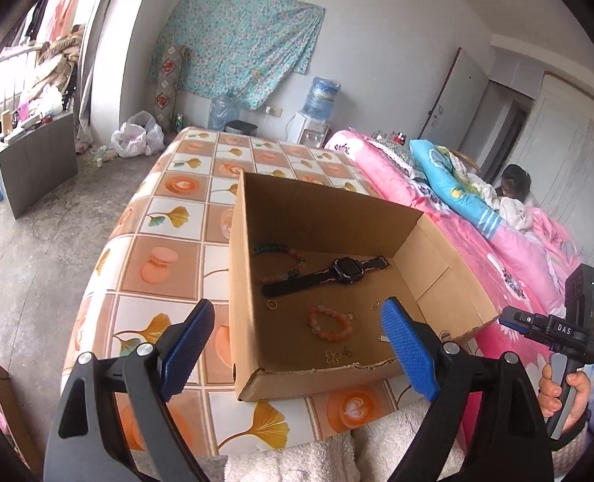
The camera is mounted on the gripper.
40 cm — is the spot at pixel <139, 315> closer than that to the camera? Yes
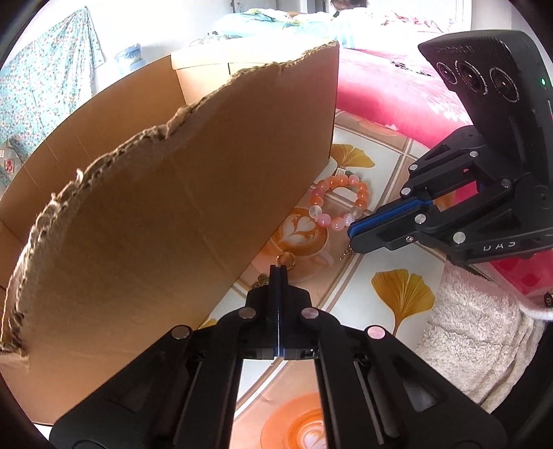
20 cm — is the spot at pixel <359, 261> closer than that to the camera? Yes
